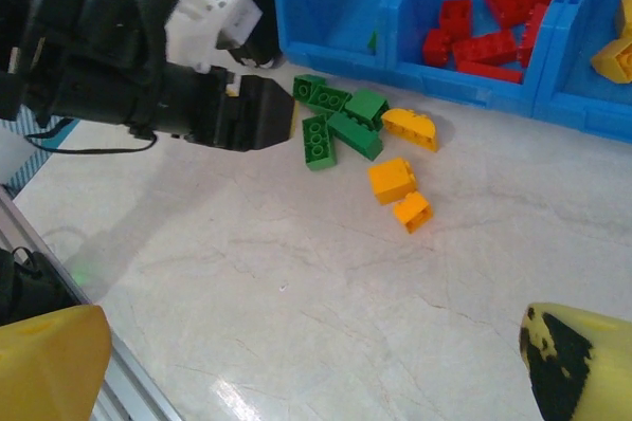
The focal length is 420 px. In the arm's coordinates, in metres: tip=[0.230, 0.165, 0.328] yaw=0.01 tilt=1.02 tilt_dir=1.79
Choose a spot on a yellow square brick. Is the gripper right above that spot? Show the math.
Yellow square brick: pixel (393, 179)
Going straight down, the gripper lands at: (435, 387)
Offset right in the image ≈ -0.009 m
Offset up in the image ≈ 0.187 m
Image right, in the arm's axes = (cos(yaw), sin(yaw)) = (cos(0.01), sin(0.01)) = (1.000, 0.010)
Image up, in the arm's axes = (-sin(yaw), cos(yaw)) = (-0.010, 1.000)
Move = offset right * image right + offset up * image up = -0.009 * (1.000, 0.010) + 0.187 * (-0.010, 1.000) = (-0.011, 0.187) m
Goal = tip + move = (0.230, 0.165) + (-0.011, 0.187) = (0.219, 0.352) m
Length of the move = sqrt((-0.011)^2 + 0.187^2) = 0.187 m
Lined up (within 0.02 m)? 0.187 >= 0.02, so no
